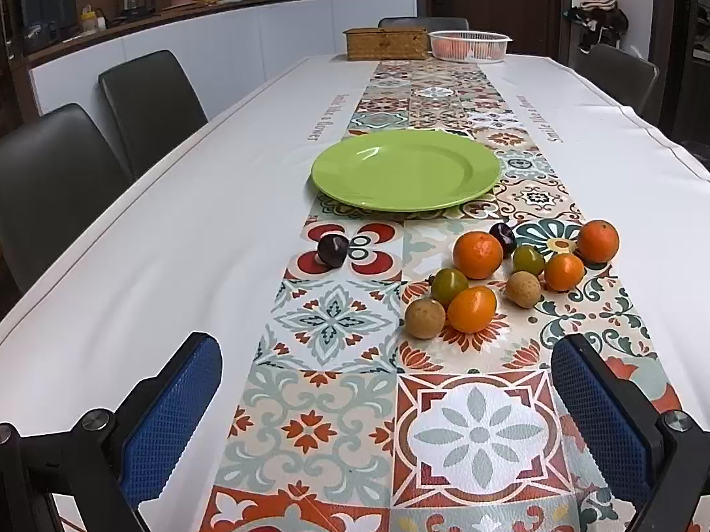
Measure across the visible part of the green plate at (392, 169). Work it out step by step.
Physical size ≈ 21.5 cm
Edges: (312, 170), (498, 170)
Apparent size = 498 − 312 = 186 px
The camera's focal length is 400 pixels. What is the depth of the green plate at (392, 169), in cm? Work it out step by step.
Depth = focal length × physical size ÷ apparent size = 400 × 21.5 ÷ 186 = 46.2 cm
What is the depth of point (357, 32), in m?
1.152
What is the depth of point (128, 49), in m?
0.996
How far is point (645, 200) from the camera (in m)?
0.417
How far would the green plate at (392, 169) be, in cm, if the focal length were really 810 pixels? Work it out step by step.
Depth = focal length × physical size ÷ apparent size = 810 × 21.5 ÷ 186 = 93.6 cm
